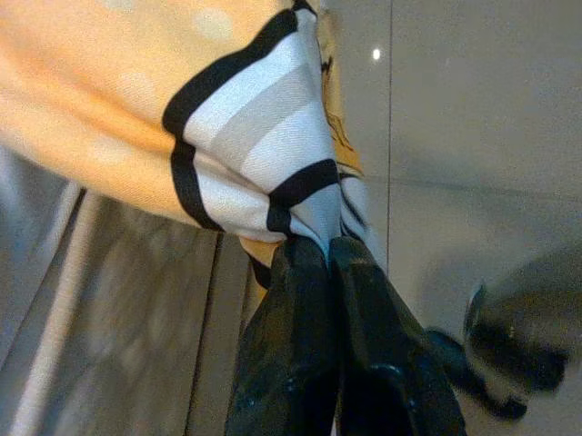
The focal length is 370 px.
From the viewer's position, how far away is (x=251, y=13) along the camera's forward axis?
85mm

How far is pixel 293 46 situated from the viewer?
0.083m

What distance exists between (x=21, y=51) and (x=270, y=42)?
0.060 metres

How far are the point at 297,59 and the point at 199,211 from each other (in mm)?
43

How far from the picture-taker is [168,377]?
0.303m

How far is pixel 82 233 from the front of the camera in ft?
0.592

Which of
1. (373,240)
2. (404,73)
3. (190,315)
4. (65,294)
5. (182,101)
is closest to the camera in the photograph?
(182,101)

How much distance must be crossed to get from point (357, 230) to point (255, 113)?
42 mm

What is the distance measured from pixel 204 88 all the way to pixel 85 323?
16.0cm

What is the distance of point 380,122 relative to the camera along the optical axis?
753 millimetres

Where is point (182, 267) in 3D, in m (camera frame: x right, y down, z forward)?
(-0.092, 0.039, 0.307)

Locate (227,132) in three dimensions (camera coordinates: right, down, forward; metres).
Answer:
(-0.014, -0.019, 0.081)

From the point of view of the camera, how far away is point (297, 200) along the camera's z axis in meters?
0.087

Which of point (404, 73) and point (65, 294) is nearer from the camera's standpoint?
point (65, 294)

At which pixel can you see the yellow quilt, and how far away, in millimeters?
(226,117), 80 millimeters

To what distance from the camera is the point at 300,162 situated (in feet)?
0.276

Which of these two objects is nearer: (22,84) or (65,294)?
(22,84)

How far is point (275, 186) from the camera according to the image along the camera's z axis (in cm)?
8.6
